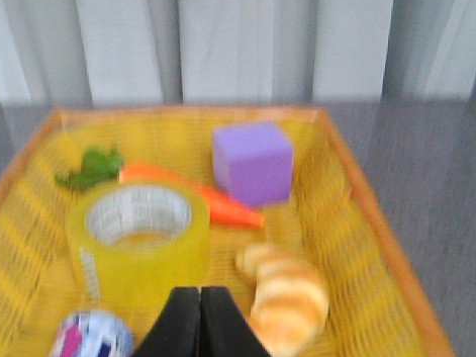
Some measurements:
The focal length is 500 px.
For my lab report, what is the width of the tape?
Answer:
10.3 cm
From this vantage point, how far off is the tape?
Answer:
43.4 cm
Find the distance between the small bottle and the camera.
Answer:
28.2 cm
